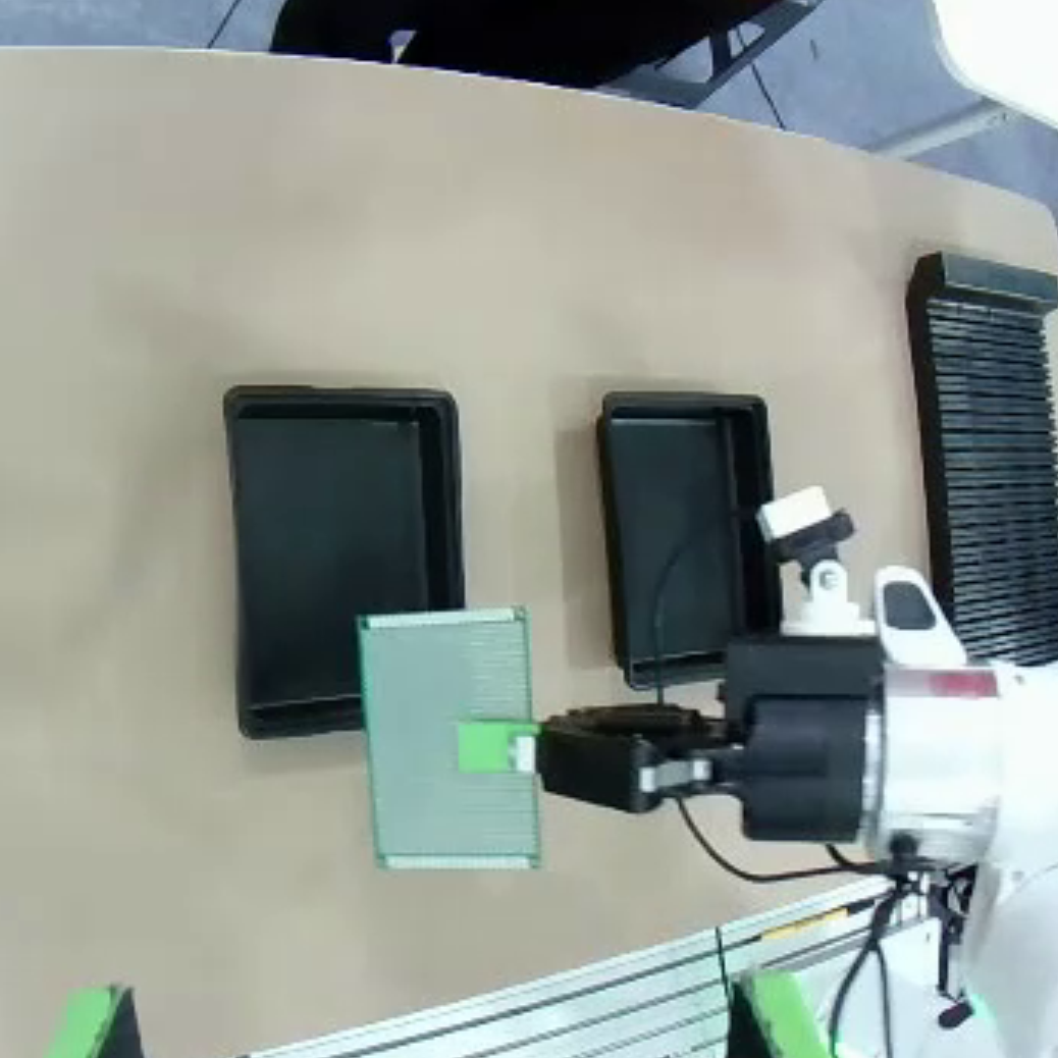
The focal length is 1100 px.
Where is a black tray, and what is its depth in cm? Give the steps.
Location: (344, 475)
Opposite edges: (339, 388), (354, 727)
Span in pixels = sqrt((354 - 339)^2 + (727 - 388)^2) = 339 px
Physical span: about 19.1 cm
Distance from the camera = focal length * physical span / span in pixels = 1100 * 19.1 / 339 = 62.0 cm
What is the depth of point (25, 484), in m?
0.56
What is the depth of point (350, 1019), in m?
0.65
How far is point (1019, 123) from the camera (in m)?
2.26
